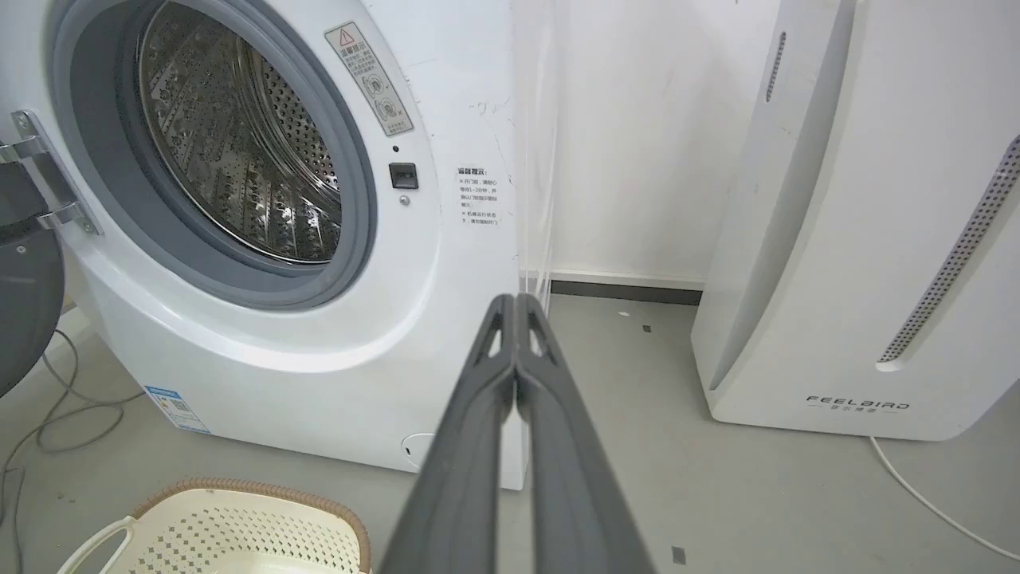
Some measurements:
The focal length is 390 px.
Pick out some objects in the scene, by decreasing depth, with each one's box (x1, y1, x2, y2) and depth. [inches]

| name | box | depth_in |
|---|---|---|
| white washing machine | [0, 0, 556, 471] | 27.5 |
| cream plastic laundry basket | [60, 478, 371, 574] | 18.7 |
| white FEELBIRD appliance | [692, 1, 1020, 440] | 17.5 |

